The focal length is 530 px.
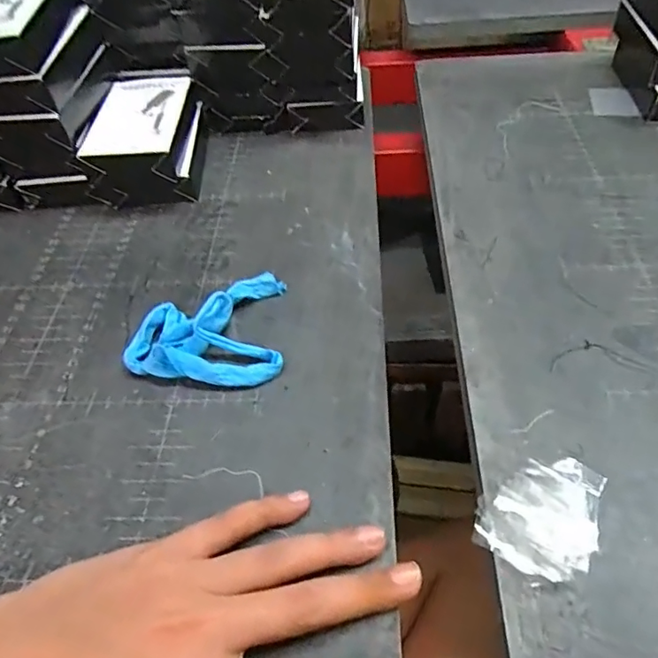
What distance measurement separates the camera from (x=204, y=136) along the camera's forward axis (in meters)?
0.495

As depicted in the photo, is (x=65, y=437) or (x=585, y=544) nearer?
(x=585, y=544)

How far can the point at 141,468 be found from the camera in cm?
28.8

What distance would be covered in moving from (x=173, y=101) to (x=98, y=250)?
0.139 m

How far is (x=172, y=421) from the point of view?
307 mm

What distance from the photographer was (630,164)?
16.74 inches

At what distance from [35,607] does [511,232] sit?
0.351 metres

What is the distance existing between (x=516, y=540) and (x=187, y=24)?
44.2cm

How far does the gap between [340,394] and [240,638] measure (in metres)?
0.135

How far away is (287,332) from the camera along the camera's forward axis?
341 mm

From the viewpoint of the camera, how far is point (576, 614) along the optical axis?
22.7cm

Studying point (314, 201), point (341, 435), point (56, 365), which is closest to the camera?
point (341, 435)

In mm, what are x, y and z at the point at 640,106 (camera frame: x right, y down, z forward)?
(273, -195, 466)

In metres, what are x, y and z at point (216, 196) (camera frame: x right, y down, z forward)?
(-0.093, -0.109, 0.441)

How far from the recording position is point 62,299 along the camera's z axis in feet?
1.232

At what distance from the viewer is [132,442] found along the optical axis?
29.9 centimetres

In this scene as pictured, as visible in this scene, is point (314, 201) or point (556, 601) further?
point (314, 201)

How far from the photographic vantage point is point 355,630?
0.756 feet

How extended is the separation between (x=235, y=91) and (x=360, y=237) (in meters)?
0.195

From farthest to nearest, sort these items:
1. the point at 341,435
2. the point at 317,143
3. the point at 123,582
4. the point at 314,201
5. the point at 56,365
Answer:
the point at 317,143
the point at 314,201
the point at 56,365
the point at 341,435
the point at 123,582

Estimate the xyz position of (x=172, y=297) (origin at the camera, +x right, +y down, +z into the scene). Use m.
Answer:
(-0.109, -0.022, 0.371)

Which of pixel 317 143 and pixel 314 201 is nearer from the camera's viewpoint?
pixel 314 201

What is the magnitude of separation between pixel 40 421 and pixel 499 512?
25.8 centimetres
